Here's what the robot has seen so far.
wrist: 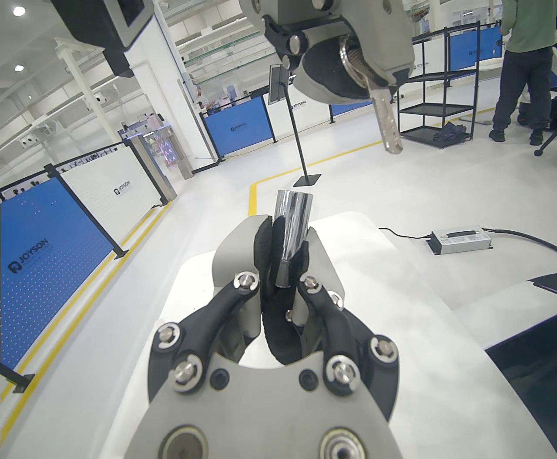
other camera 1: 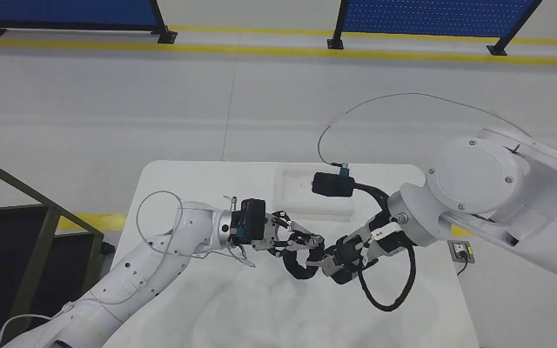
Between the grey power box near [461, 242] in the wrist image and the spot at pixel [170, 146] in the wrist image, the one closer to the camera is the grey power box near [461, 242] in the wrist image.
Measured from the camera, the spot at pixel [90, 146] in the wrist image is 4.52 m away.
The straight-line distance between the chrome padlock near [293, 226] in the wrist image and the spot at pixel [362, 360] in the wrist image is 0.06 m.
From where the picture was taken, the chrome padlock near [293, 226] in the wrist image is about 0.10 m away.
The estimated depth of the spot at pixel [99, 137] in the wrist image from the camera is 4.50 m.
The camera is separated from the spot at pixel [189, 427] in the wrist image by 0.05 m.
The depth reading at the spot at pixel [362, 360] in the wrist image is 0.07 m.
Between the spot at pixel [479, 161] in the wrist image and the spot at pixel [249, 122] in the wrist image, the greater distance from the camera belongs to the spot at pixel [249, 122] in the wrist image.
